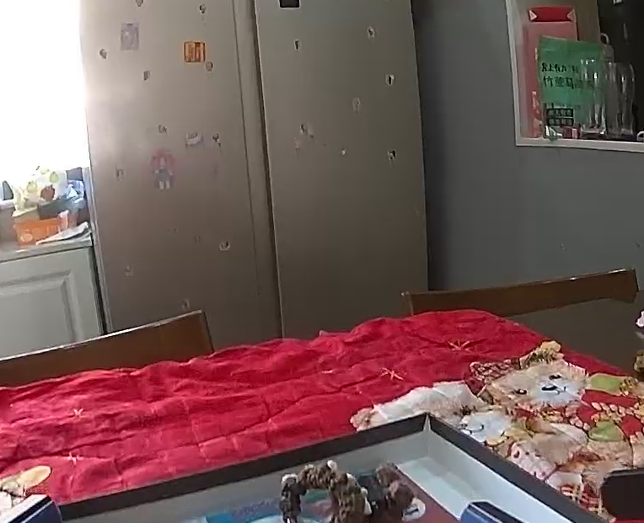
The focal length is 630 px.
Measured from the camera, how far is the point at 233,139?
1569 millimetres

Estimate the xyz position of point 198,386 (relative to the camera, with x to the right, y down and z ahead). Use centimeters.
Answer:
(-13.6, 13.7, 67.5)

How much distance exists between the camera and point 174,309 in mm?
1567

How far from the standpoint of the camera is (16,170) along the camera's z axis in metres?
2.067

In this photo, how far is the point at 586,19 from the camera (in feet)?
4.895

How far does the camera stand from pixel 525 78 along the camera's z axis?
1450 mm

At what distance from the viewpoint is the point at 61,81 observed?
82.26 inches

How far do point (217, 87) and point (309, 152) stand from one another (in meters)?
0.298

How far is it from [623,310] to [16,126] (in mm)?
2025

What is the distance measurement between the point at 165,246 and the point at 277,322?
366mm

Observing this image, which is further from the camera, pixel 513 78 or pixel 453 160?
pixel 453 160

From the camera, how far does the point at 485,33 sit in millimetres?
1556

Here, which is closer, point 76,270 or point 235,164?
point 235,164

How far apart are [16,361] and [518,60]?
129.7 cm

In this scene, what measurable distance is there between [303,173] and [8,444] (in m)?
1.212

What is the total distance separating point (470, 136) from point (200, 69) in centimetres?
73.7

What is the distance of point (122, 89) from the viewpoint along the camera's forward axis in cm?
144.0

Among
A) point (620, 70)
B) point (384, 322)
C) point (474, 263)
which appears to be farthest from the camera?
point (474, 263)

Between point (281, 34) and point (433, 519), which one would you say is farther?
point (281, 34)

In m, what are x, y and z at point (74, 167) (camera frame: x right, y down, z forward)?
(-0.845, -0.346, 2.045)

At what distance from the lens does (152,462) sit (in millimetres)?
510

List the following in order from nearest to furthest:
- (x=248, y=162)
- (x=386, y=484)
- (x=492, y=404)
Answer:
(x=386, y=484), (x=492, y=404), (x=248, y=162)

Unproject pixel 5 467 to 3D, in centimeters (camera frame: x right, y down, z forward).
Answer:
(-29.4, 18.6, 50.7)
